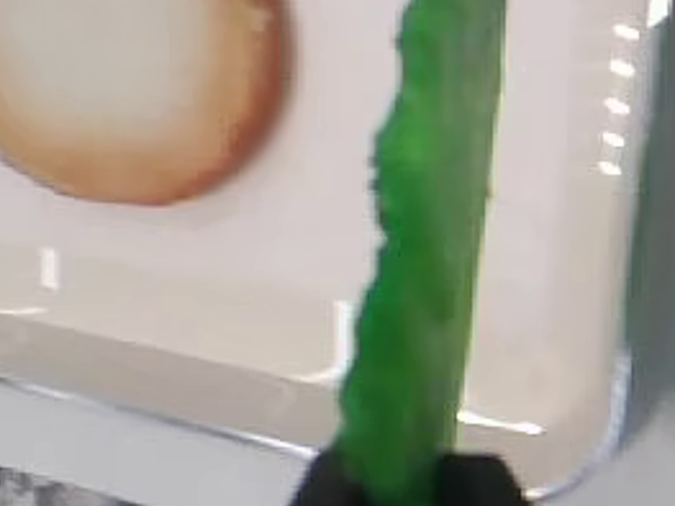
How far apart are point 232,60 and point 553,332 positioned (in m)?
0.103

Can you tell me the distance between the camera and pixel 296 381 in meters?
0.334

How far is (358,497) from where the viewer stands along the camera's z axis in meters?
0.107

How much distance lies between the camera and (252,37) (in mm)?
305

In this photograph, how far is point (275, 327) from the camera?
334mm

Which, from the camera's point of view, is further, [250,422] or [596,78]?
[250,422]

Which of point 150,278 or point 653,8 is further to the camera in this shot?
point 150,278

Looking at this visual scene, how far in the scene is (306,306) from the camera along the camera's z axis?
0.330m

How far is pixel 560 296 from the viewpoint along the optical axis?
0.997ft

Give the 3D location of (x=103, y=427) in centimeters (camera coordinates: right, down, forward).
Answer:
(-6.7, 5.0, 36.2)

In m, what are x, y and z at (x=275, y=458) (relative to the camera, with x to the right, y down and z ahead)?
(-0.017, 0.056, 0.343)

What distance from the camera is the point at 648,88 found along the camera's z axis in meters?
0.278

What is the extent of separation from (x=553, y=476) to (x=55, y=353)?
142mm

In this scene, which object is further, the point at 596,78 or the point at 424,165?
the point at 596,78

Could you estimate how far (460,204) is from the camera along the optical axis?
0.114 meters

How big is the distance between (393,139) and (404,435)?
0.025 metres

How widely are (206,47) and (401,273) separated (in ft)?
0.696
